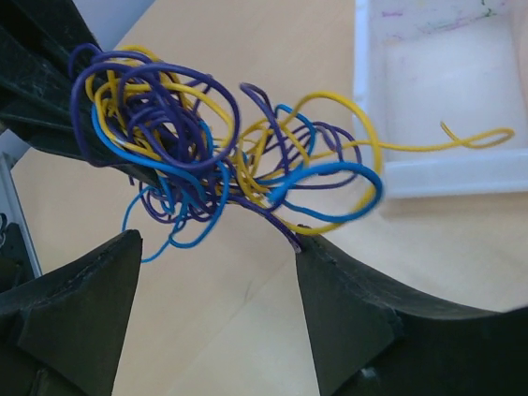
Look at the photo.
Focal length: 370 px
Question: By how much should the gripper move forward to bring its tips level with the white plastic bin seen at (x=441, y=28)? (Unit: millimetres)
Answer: 236 mm

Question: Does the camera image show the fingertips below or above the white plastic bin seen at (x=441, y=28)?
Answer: below

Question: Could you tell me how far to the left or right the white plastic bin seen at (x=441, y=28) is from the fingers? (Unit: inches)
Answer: right: 7.7 in

